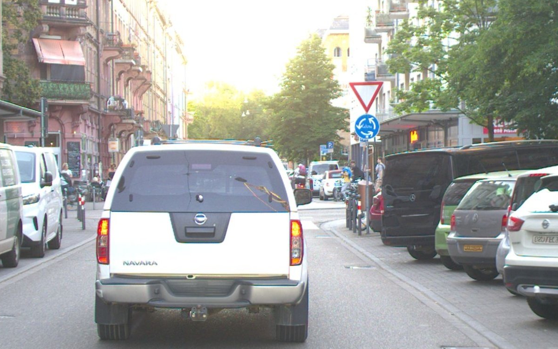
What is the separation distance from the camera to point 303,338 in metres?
13.9

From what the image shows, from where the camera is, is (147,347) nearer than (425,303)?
Yes

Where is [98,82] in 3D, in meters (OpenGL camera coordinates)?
(-8.09, 4.09, -71.95)

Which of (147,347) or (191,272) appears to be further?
(147,347)

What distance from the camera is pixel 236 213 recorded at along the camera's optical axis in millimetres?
13112

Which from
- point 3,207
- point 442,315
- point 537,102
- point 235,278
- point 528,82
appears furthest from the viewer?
point 528,82

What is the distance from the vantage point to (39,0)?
6577 centimetres

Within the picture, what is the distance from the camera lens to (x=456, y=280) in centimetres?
2249

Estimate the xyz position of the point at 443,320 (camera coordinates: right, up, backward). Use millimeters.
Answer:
(1737, -1534, -16830)

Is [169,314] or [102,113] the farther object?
[102,113]

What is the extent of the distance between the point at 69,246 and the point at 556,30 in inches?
475

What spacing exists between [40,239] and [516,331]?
1155 cm

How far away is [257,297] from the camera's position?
13015 millimetres

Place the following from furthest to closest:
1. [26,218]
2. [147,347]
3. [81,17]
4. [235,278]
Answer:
1. [81,17]
2. [26,218]
3. [147,347]
4. [235,278]

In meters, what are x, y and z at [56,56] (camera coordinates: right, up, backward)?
(-9.73, 5.12, -70.39)

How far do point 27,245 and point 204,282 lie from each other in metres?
11.7

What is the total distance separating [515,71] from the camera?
36.7m

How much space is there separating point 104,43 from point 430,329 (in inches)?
2515

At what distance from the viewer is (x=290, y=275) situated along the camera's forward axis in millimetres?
13090

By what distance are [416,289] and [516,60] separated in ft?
50.7

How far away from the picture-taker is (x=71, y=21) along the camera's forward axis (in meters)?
70.9

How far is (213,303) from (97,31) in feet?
196

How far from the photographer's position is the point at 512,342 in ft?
48.5
